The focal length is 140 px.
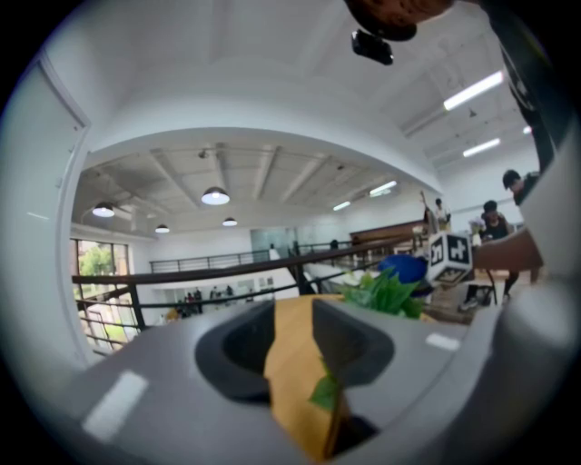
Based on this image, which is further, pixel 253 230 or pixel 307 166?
pixel 253 230

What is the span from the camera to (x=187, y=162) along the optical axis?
9.868ft

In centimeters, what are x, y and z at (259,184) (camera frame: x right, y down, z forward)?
(-128.6, -189.6, 520.4)

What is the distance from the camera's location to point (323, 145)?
1359mm

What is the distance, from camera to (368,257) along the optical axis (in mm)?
4248

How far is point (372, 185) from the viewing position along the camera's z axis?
5299 millimetres

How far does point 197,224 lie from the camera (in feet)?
19.02

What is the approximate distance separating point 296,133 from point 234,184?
4624mm

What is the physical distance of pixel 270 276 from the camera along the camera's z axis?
7138mm

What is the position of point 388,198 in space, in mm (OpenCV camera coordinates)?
(4381, -1528, 5308)

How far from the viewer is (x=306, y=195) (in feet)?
21.75

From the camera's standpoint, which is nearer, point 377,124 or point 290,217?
point 377,124

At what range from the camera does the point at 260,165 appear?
4155 mm

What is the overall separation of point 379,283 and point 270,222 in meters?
6.95

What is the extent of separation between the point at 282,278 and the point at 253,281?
2505 millimetres

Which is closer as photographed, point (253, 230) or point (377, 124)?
point (377, 124)

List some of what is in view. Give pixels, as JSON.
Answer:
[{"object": "small leaf", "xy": [326, 392]}]

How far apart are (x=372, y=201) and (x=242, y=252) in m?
6.76
